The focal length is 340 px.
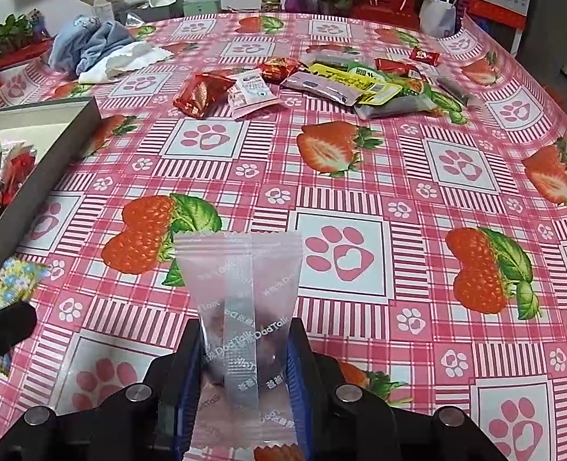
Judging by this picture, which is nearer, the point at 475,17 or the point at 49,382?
the point at 49,382

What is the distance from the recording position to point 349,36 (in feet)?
1.707

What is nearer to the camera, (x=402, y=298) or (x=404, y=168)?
(x=402, y=298)

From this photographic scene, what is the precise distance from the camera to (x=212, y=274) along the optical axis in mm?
120

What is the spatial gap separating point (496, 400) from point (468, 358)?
0.035 metres

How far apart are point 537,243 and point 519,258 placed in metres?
0.036

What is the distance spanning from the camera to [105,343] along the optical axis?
0.599ft

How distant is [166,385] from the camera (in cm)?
7.9

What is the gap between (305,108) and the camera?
35.2 centimetres

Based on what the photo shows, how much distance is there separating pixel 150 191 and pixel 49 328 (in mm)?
138

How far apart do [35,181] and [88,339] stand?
0.161 metres

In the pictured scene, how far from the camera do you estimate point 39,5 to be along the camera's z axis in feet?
4.411

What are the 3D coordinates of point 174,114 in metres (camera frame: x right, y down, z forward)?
(-0.117, -0.129, 0.345)

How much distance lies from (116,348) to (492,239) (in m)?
0.290

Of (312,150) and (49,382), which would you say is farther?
(312,150)

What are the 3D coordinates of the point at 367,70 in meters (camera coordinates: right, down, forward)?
(0.116, -0.211, 0.407)

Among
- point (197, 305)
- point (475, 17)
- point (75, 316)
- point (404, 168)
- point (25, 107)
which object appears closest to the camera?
point (197, 305)

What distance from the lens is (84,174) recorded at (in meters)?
0.284

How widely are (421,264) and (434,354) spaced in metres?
0.066

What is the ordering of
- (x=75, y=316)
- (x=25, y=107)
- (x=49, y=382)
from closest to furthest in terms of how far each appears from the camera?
(x=49, y=382) → (x=75, y=316) → (x=25, y=107)

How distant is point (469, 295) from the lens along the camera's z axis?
0.697 ft

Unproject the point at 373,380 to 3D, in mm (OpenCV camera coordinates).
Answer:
(53, 84, 176)

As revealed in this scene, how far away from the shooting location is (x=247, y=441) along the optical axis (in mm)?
96
